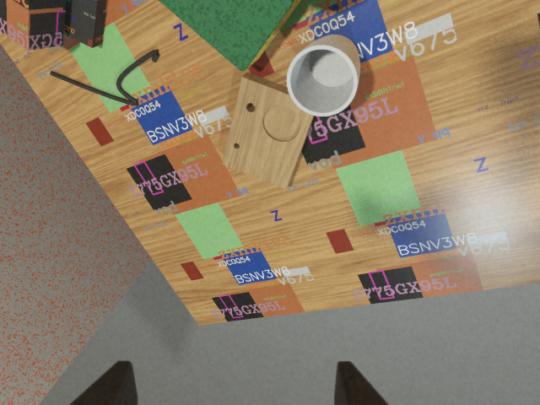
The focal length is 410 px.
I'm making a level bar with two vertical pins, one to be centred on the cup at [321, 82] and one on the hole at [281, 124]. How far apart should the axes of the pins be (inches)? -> 2.8
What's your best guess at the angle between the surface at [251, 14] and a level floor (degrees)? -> 0
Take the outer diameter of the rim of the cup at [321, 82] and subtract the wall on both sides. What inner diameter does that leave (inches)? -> 1.9
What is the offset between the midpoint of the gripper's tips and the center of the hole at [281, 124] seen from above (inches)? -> 2.8
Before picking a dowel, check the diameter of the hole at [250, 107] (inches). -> 0.4
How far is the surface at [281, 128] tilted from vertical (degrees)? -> 90
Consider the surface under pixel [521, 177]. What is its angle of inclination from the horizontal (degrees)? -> 0
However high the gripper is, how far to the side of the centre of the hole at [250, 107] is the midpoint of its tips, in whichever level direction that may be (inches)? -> 3.7
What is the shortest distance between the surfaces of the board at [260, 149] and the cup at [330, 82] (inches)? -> 0.5
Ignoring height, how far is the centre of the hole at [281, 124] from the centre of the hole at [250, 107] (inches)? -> 1.3
